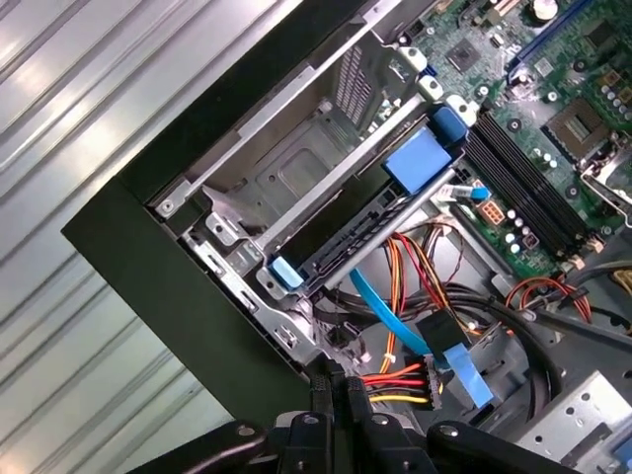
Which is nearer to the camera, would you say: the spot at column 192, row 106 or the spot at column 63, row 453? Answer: the spot at column 192, row 106
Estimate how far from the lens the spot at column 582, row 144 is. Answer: 32.5 cm
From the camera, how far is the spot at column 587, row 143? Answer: 32.5 cm
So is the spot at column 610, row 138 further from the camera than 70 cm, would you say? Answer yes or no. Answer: no
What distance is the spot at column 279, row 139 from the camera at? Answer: 33.1 cm
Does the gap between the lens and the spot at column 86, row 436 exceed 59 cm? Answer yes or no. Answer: no
